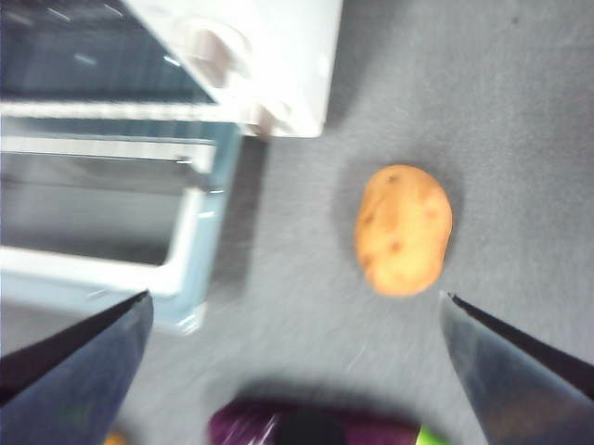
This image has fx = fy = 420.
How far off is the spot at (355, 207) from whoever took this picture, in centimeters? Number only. 34.1
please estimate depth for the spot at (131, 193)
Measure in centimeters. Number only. 39.3
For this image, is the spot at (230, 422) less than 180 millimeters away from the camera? No.
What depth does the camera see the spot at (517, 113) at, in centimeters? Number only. 32.7
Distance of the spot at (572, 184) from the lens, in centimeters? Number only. 30.6
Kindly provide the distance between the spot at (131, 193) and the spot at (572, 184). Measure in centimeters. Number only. 36.7
